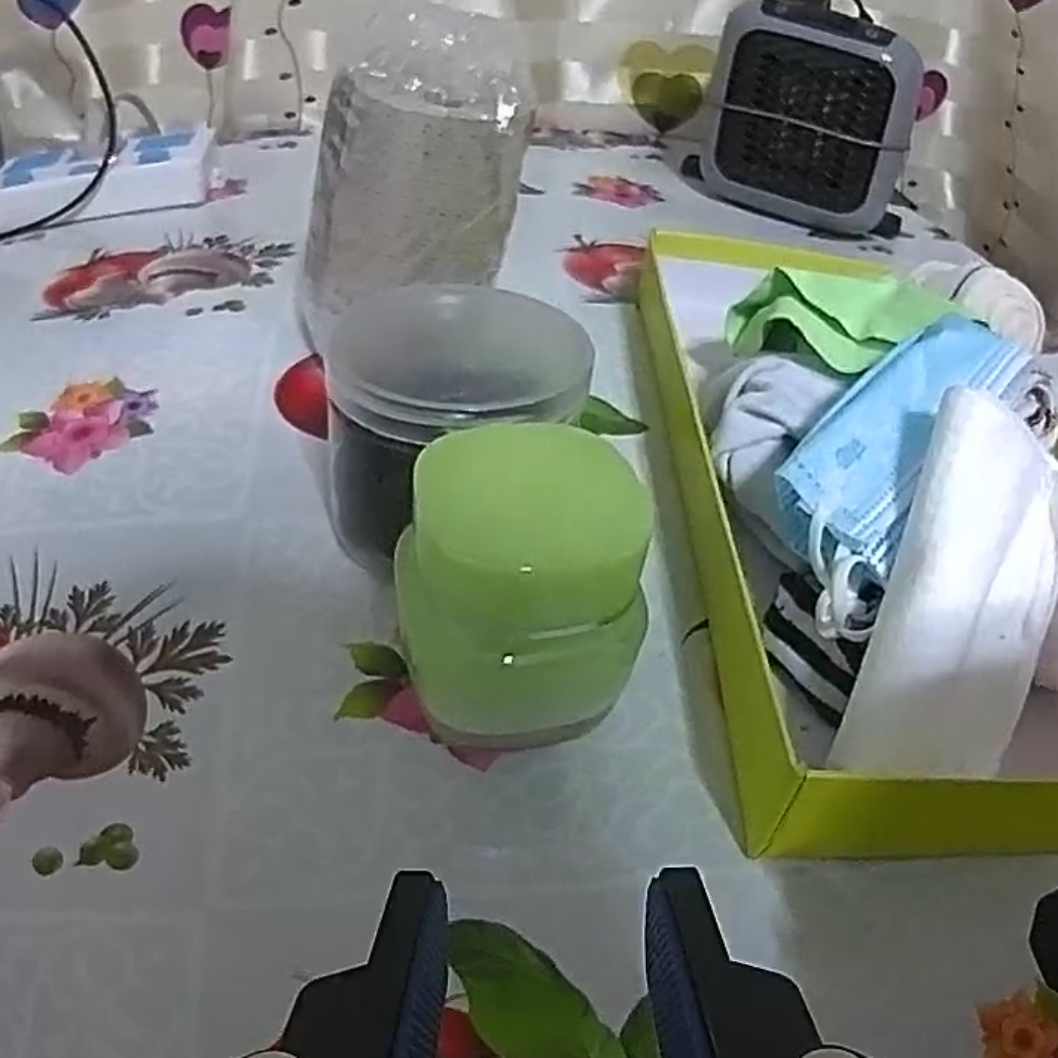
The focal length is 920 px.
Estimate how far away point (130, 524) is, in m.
0.26
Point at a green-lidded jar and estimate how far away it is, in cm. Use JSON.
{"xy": [520, 561], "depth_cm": 17.3}
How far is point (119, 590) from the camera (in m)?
0.24
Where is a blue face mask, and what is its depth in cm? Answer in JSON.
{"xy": [841, 494], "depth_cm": 20.8}
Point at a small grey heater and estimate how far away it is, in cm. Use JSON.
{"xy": [808, 104], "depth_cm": 43.7}
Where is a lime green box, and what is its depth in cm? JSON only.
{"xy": [801, 810], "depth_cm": 18.7}
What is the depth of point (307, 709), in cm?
21.9
